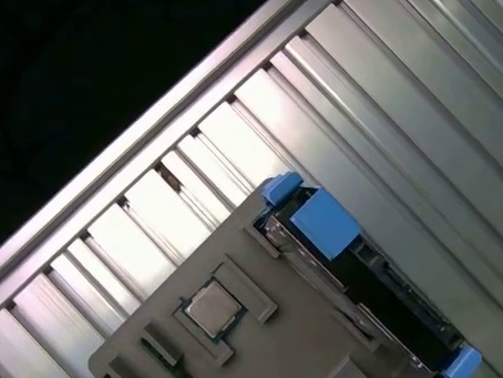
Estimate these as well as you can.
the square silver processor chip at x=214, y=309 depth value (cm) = 33.0
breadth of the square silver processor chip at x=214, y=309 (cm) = 3.3
